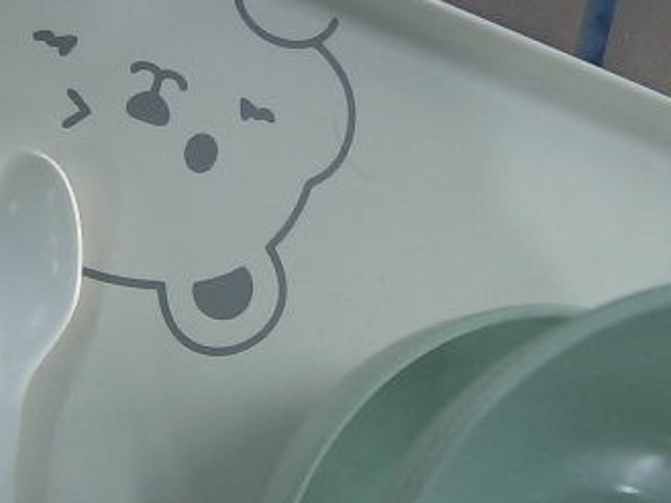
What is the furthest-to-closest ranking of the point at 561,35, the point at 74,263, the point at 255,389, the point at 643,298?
the point at 561,35, the point at 255,389, the point at 74,263, the point at 643,298

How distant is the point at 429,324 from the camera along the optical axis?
0.897ft

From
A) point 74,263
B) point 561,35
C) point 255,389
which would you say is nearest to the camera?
point 74,263

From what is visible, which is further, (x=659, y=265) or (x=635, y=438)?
(x=659, y=265)

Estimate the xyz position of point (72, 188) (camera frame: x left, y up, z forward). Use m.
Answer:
(0.067, 0.016, 0.236)

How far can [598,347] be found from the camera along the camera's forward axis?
0.641 feet

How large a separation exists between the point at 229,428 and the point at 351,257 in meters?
0.057

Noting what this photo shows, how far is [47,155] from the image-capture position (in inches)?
9.19

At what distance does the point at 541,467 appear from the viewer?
0.206 metres

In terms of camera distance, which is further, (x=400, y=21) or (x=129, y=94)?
(x=400, y=21)

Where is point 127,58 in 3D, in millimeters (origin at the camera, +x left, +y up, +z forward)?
(54, 50, 240)

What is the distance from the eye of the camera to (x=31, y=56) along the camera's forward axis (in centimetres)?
23.1

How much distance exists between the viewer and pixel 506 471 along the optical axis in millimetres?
203

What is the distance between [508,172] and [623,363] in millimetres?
96

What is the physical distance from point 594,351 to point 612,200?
0.366 feet

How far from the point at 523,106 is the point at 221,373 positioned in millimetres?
119

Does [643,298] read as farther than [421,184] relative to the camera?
No

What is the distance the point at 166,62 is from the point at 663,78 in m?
0.160

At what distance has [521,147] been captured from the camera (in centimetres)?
28.4

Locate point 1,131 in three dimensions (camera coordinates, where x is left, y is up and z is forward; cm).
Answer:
(8.3, 3.0, 22.9)

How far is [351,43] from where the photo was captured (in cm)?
26.3

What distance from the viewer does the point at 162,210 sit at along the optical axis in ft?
0.802

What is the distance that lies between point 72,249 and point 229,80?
6.2cm
